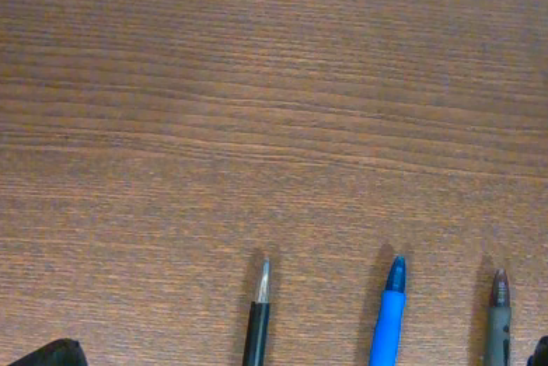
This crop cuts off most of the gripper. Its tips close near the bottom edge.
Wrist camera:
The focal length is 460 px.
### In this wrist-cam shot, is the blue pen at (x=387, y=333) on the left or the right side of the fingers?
Confirmed: right.

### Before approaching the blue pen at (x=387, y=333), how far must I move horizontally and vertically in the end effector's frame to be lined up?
Move the gripper 3.4 cm to the right and 7.4 cm down.

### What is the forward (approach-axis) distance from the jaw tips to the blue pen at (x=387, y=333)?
9.0 cm.

